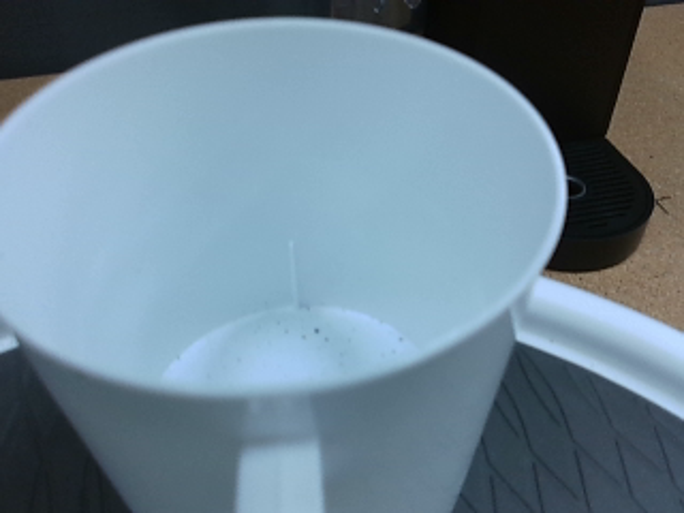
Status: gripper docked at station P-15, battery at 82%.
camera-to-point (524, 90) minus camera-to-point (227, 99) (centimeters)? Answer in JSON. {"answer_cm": 34.9}
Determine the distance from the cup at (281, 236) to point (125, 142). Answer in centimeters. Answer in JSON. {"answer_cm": 4.2}
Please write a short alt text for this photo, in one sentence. A white container with dark specks at the bottom stands on a tray with a patterned dark surface.
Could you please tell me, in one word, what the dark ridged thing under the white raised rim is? Tray
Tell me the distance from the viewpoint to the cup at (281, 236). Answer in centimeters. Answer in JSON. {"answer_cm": 13.8}
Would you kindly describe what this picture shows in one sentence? A close view looks down into a white, handled vessel with small dark specks at its base, with a black appliance on a brown speckled surface behind it.
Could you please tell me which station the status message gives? Station P-15
